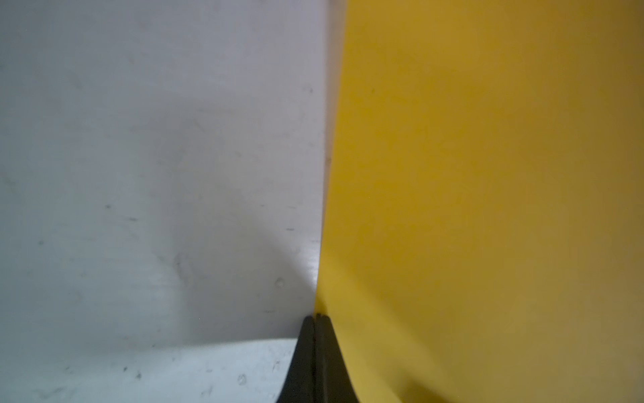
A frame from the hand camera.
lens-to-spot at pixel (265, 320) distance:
9 centimeters
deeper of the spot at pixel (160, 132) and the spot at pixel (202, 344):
the spot at pixel (202, 344)
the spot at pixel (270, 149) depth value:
7 centimeters
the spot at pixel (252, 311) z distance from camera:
9 centimeters
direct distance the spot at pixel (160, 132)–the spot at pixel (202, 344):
7 centimeters
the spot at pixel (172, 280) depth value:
7 centimeters
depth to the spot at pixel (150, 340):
8 centimeters
